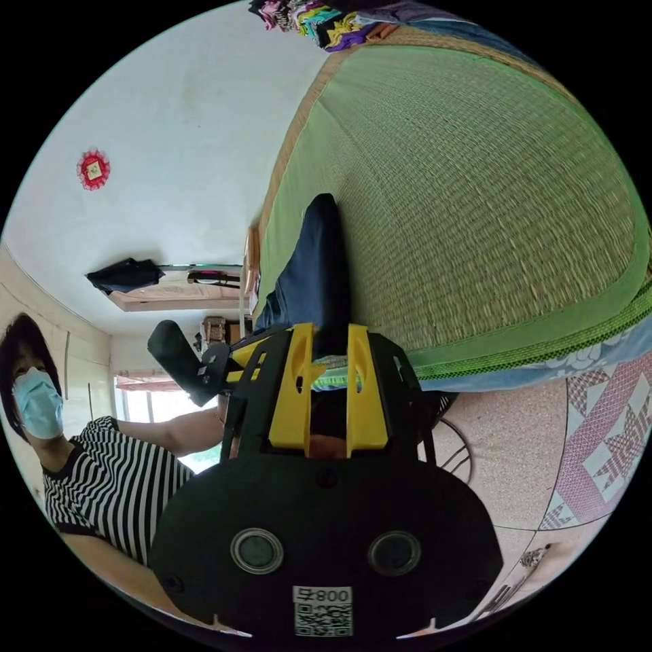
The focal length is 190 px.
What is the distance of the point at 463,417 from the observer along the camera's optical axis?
857mm

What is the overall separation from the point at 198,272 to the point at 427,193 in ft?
9.293

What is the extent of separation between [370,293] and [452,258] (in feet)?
0.515

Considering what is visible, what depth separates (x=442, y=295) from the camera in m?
0.202

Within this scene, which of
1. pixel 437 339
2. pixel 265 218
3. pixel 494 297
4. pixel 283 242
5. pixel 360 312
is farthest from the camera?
pixel 265 218

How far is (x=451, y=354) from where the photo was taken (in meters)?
0.195

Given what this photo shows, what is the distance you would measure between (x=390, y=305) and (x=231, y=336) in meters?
4.388

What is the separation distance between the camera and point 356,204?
0.342 m

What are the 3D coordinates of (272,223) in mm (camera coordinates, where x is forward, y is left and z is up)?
(1112, 375, 716)

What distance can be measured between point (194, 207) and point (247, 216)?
544 mm

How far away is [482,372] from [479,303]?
7.4 centimetres

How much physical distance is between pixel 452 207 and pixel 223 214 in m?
2.039

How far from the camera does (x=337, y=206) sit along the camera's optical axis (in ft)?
1.332

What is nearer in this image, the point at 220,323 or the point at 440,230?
the point at 440,230

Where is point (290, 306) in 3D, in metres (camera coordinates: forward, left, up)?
(0.665, 0.139, 0.091)

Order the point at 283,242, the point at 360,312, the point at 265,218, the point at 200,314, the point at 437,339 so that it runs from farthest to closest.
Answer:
the point at 200,314
the point at 265,218
the point at 283,242
the point at 360,312
the point at 437,339

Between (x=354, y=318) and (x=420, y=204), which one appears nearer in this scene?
(x=420, y=204)

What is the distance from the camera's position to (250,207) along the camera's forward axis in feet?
4.892

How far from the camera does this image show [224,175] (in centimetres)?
108.1

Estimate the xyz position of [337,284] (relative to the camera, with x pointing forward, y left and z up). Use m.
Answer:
(0.362, -0.015, 0.092)

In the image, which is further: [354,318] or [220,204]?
[220,204]

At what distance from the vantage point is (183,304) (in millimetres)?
3159

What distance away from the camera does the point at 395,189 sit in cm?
24.5
